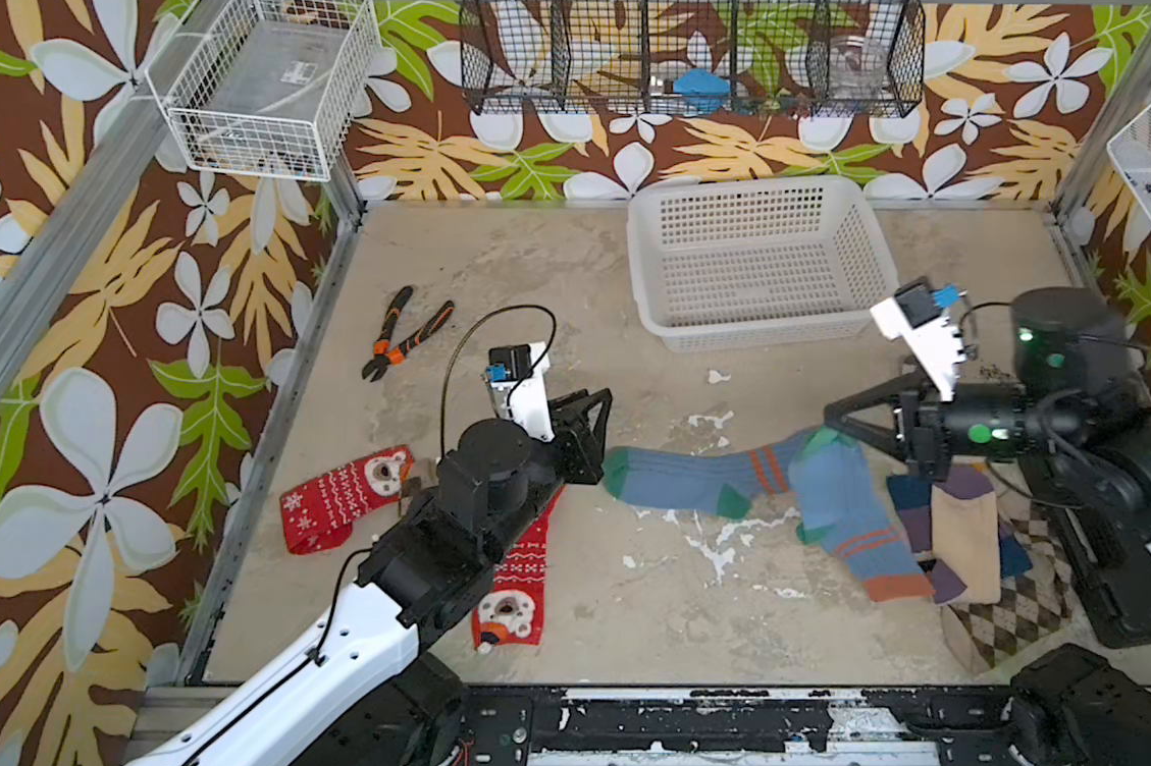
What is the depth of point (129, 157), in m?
0.712
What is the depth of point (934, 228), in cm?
120.1
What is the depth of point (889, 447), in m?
0.600
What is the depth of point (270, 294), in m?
1.033
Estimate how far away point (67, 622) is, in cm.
67.3
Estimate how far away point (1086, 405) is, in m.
0.497
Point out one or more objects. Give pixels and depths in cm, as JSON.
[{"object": "black metal base rail", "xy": [526, 734], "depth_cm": 75.3}, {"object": "orange black cutting pliers", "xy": [386, 348], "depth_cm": 104.3}]
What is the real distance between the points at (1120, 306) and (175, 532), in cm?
129.3
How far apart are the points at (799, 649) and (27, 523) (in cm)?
72.5
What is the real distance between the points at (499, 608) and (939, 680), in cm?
48.2
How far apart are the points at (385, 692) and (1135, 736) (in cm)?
61.2
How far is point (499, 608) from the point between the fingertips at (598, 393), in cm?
27.9
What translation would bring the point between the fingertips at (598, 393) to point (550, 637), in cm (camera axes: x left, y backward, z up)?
5.8, -4.6, -27.5
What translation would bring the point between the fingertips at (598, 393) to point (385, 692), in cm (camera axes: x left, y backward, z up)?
17.3, 12.8, -24.0
